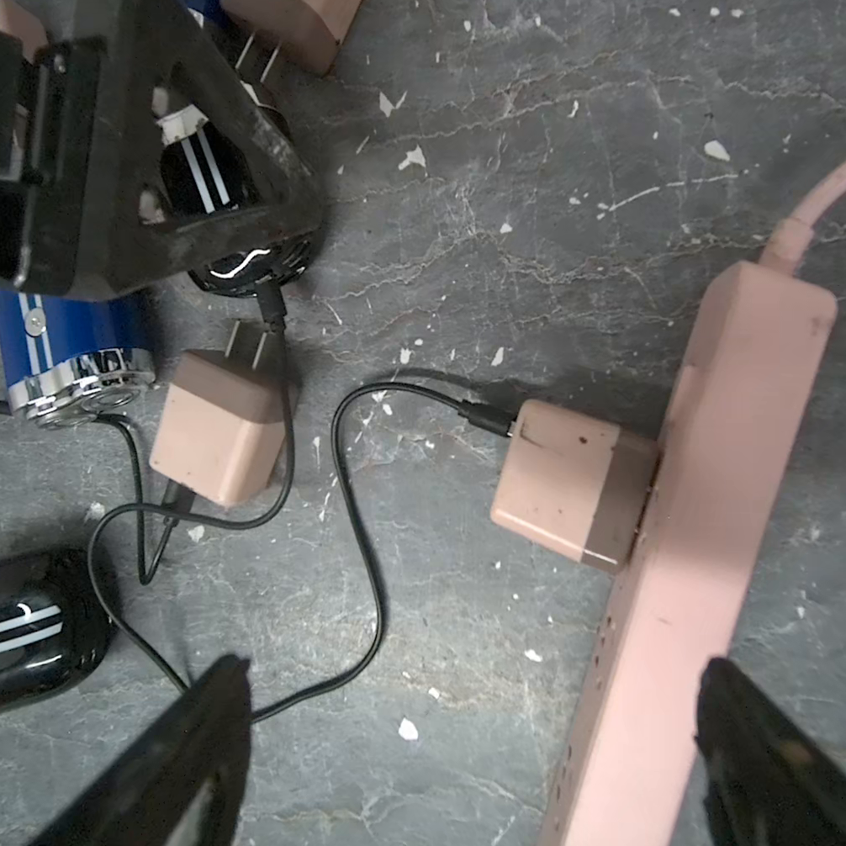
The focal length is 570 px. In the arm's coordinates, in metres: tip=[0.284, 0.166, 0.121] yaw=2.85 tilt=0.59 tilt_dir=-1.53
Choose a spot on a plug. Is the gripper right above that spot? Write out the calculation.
Plug: pixel (580, 468)
Spot straight below the gripper: (543, 556)
Offset right in the image ~ 0.012 m
Offset up in the image ~ 0.026 m
Image right, in the arm's axes = (cos(yaw), sin(yaw)) = (cos(2.85), sin(2.85)) = (-0.958, 0.287)
Image up, in the arm's axes = (-sin(yaw), cos(yaw)) = (-0.287, -0.958)
Move = offset right * image right + offset up * image up = 0.012 * (-0.958, 0.287) + 0.026 * (-0.287, -0.958) = (-0.019, -0.021) m
New position = tip + move = (0.284, 0.166) + (-0.019, -0.021) = (0.265, 0.145) m
Distance to move = sqrt((-0.019)**2 + (-0.021)**2) = 0.028 m
Lined up (within 0.02 m)? 0.028 >= 0.02, so no
